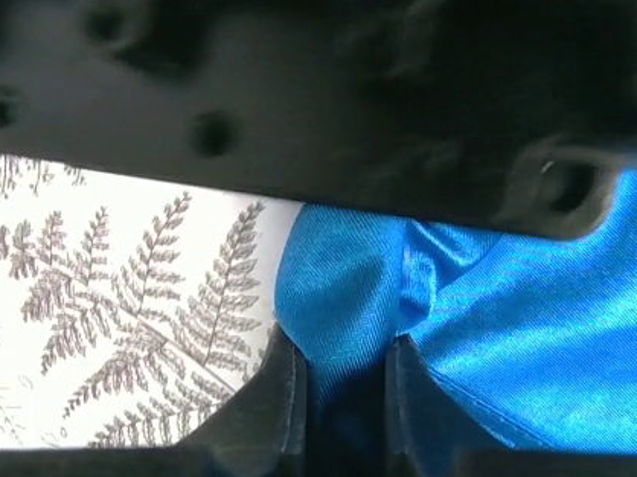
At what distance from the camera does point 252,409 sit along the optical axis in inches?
3.66

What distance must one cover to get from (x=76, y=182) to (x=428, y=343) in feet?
0.316

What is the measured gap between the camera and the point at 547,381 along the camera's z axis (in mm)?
150

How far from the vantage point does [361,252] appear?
11.8 centimetres

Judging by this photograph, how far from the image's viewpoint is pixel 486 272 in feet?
0.483

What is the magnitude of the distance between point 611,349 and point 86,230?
0.449 feet

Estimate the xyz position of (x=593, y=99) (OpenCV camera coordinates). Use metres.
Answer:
(0.020, -0.010, 0.042)

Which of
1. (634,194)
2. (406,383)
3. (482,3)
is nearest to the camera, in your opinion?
(482,3)

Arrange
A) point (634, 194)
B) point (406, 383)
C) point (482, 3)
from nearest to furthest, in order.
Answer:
point (482, 3) → point (406, 383) → point (634, 194)

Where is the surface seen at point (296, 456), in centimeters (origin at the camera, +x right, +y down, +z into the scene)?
(-0.3, 2.7, 7.4)

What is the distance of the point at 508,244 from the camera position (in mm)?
146

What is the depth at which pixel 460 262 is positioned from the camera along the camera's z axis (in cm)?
14.6

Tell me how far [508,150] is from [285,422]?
0.188 ft

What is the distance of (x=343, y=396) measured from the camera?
0.118 m

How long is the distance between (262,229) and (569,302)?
7.9 centimetres

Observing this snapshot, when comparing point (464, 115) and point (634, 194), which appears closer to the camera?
point (464, 115)

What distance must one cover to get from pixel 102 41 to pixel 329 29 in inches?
0.71

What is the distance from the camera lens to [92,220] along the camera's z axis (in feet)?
0.503

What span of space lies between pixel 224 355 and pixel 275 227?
36mm

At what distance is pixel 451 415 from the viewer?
89mm

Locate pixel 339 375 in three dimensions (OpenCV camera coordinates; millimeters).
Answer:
(4, 27, 118)

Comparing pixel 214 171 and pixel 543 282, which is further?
pixel 543 282

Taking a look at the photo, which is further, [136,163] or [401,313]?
[401,313]
